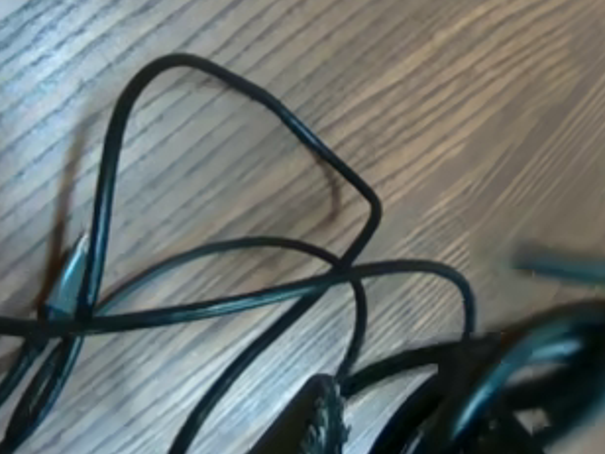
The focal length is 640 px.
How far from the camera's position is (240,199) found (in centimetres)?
26.6

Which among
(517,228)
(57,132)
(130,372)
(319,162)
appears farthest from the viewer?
(517,228)

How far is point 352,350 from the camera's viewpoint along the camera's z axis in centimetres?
29.8

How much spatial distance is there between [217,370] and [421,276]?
0.105 meters

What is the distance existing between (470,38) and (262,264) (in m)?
0.152

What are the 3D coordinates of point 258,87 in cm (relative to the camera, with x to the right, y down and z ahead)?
(-1.7, -5.7, 26.3)

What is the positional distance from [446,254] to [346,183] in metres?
0.068

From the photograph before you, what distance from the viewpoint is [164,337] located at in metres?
0.260

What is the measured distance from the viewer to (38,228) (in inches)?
9.32

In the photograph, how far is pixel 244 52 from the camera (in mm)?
259

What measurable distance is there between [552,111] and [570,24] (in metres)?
0.051

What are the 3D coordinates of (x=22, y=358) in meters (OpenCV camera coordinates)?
(-0.094, 0.044, 0.239)

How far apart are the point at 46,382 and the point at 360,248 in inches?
5.21

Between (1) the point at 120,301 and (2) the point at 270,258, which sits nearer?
(1) the point at 120,301

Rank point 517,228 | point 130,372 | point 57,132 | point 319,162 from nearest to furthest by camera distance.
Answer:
point 57,132 < point 130,372 < point 319,162 < point 517,228

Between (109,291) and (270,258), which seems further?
(270,258)

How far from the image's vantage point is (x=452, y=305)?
0.320 m

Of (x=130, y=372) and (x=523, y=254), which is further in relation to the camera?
(x=523, y=254)

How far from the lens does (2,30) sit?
0.225 meters

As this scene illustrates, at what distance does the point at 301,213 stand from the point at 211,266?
0.044 metres

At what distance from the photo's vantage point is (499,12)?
0.313 m

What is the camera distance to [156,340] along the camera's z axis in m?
0.259

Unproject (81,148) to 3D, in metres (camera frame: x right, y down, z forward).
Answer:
(-0.076, -0.028, 0.239)
